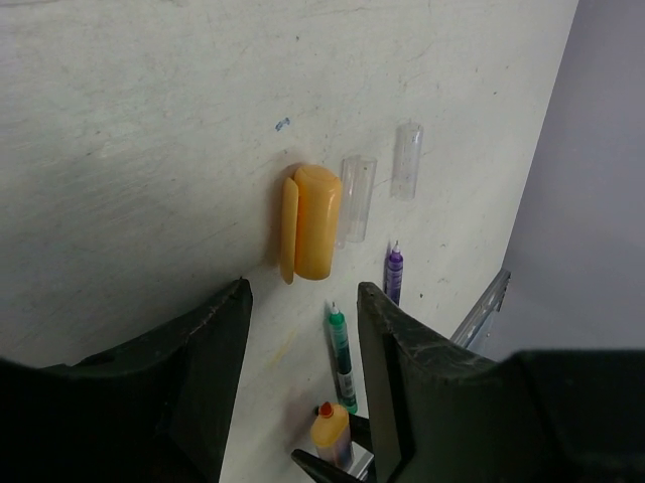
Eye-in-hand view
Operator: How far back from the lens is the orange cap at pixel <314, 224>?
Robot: 14.3 centimetres.
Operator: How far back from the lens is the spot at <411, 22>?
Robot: 17.5 centimetres.
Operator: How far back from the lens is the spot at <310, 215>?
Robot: 14.2 centimetres.
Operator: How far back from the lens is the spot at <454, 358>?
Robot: 7.6 centimetres.
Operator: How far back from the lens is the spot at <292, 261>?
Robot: 15.1 centimetres.
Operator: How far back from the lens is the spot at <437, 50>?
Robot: 20.3 centimetres.
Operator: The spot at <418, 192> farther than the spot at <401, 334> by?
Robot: 15.9 centimetres.
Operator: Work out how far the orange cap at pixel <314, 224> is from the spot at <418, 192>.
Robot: 12.8 centimetres.
